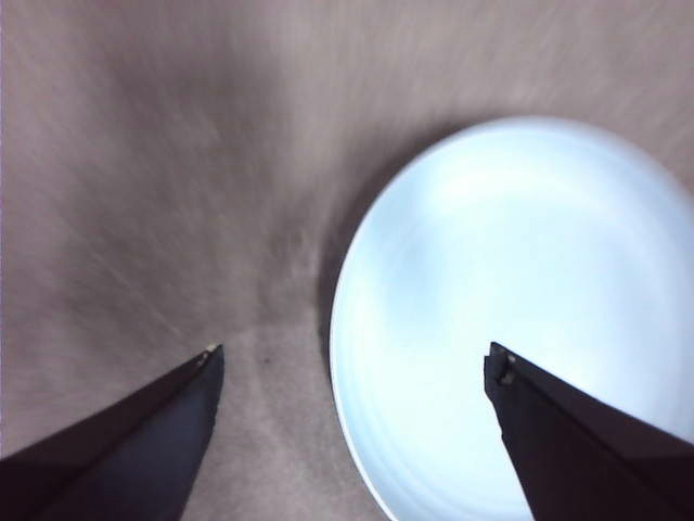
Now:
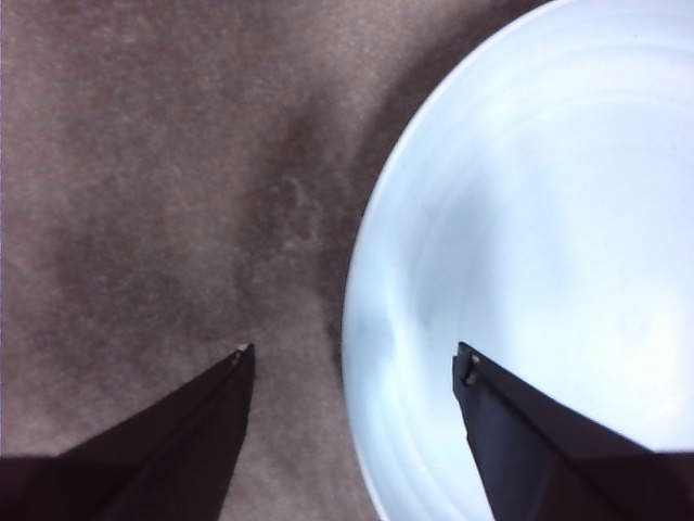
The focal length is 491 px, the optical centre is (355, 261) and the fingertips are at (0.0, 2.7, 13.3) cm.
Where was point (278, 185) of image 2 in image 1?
[290, 231]
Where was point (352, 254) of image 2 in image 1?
[339, 278]
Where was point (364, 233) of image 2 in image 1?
[348, 262]
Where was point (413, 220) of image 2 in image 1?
[380, 257]
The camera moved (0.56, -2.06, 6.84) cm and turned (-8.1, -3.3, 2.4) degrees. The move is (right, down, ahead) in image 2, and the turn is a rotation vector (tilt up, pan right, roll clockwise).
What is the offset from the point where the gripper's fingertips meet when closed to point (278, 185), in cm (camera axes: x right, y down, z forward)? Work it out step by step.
Same point in image 1: (290, 231)
Lens distortion: small
With the camera's turn undone = (290, 231) rotated by (8.1, 3.3, -2.4) degrees = (315, 163)
Parallax in x = 315 − 278 = 37 px
Pixels from centre = 315 − 355 = -40 px
Depth = (focal length × move right − pixels from centre × move ahead) ÷ parallax = (491 × 0.56 − (-40) × 6.84) ÷ 37 = (274.96 − (-273.6)) ÷ 37 = 548.56 ÷ 37 = 14.8 cm
Right of the camera = (x − centre x) × depth ÷ focal length = (278 − 355) × 14.8 ÷ 491 = -2.3 cm
Down from the camera = (y − centre y) × depth ÷ focal length = (185 − 261) × 14.8 ÷ 491 = -2.3 cm
Offset = (right, down, depth) − fingertips = (-2.3, -2.3, 14.8) − (0.0, 2.7, 13.3) = (-2.3, -5.0, 1.5) cm
Between the fingers? no
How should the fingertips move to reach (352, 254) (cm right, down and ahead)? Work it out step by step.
Same point in image 1: (339, 278)
Lens distortion: small
With the camera's turn undone = (339, 278) rotated by (8.1, 3.3, -2.4) degrees = (367, 208)
Parallax in y = 208 − 254 = -46 px
Pixels from centre = 208 − 261 = -53 px
Depth = (focal length × move down − pixels from centre × move ahead) ÷ parallax = (491 × (-2.06) − (-53) × 6.84) ÷ (-46) = (-1011.46 − (-362.52)) ÷ (-46) = -648.94 ÷ (-46) = 14.1 cm
Right of the camera = (x − centre x) × depth ÷ focal length = (352 − 355) × 14.1 ÷ 491 = -0.1 cm
Down from the camera = (y − centre y) × depth ÷ focal length = (254 − 261) × 14.1 ÷ 491 = -0.2 cm
Offset = (right, down, depth) − fingertips = (-0.1, -0.2, 14.1) − (0.0, 2.7, 13.3) = (-0.1, -2.9, 0.8) cm
Between the fingers? no
